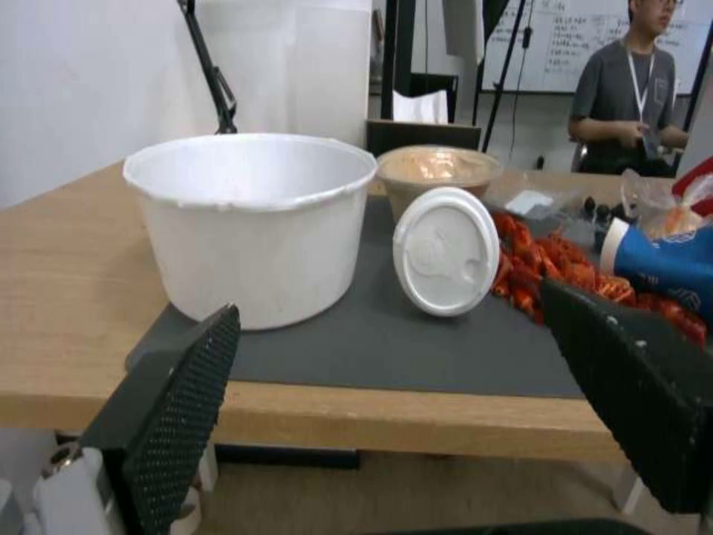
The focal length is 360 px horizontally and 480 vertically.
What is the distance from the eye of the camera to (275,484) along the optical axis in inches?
43.65

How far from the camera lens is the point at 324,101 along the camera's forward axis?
0.804m

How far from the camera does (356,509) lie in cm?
106.2

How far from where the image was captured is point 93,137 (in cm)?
85.5

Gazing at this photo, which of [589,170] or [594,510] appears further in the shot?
[589,170]

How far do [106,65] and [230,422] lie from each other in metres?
0.840

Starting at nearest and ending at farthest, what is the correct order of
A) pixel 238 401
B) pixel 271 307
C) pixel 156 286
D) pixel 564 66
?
1. pixel 238 401
2. pixel 271 307
3. pixel 156 286
4. pixel 564 66

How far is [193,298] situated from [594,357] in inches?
11.44

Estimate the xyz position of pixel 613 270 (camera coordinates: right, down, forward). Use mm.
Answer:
(265, 0, 367)

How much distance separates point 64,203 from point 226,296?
423 millimetres

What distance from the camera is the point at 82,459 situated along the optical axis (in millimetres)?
63

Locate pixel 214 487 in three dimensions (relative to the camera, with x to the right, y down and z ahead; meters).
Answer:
(-0.427, 0.493, 1.090)

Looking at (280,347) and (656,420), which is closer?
(656,420)

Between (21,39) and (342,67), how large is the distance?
0.712 metres

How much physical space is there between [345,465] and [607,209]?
0.910m

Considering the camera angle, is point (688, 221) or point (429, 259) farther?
point (688, 221)

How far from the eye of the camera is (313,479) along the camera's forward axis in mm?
1127

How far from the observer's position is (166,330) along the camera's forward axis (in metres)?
0.310

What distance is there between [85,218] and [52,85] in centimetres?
51.9

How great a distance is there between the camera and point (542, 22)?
2.287 m

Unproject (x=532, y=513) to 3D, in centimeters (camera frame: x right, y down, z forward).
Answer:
(53.0, 54.0, 106.7)

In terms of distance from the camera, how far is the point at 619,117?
1.782 metres

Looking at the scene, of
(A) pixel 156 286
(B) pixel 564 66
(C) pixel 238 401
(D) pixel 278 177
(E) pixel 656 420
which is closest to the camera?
(E) pixel 656 420
